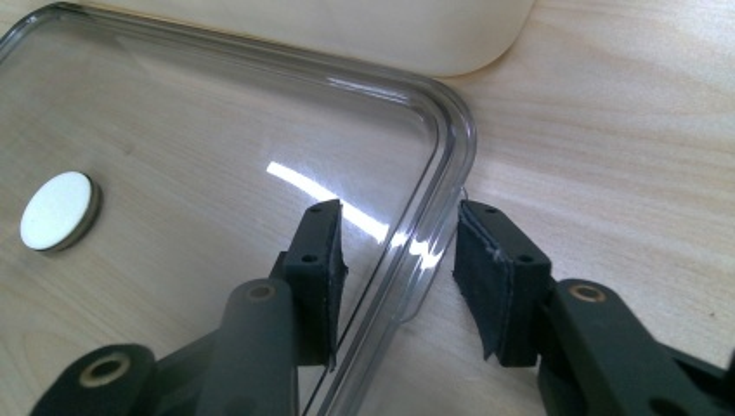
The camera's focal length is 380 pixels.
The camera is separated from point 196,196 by 15 centimetres.
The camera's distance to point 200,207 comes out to 14 centimetres.
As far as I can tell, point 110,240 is 15 centimetres from the camera.
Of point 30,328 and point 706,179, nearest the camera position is point 706,179.
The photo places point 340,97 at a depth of 15 centimetres.
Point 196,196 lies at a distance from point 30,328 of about 8 centimetres.
